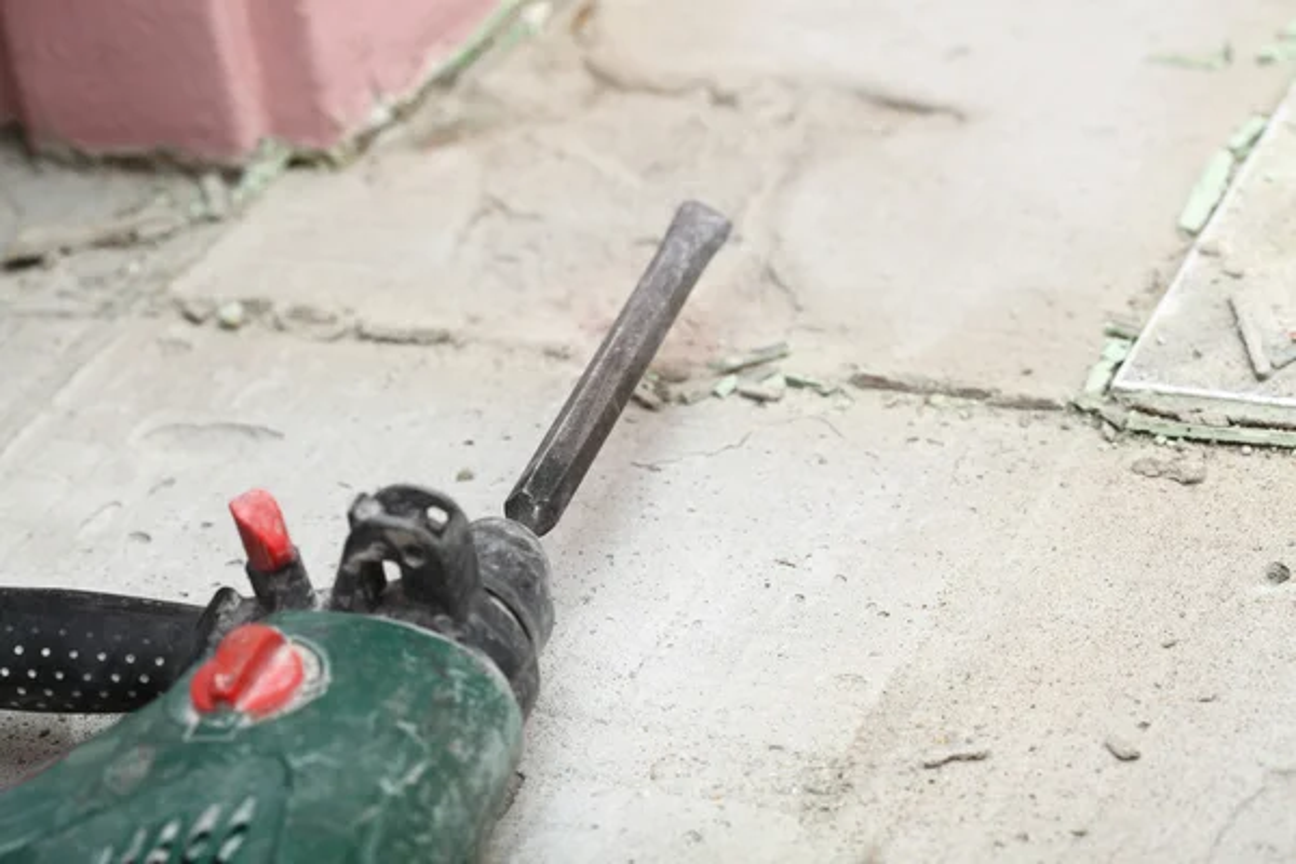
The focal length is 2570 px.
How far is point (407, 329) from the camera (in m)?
1.355
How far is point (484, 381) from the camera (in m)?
1.313
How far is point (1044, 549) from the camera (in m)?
1.166
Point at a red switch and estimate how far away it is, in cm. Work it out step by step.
Position in the image: (249, 672)
Opposite edges: (191, 694), (297, 655)
Size in the image = sqrt((297 - 191)^2 + (694 - 655)^2) = 113 px
Physical size ≈ 4.2 cm
Depth = focal length * physical size / size in the image = 2570 * 4.2 / 113 = 95.5 cm
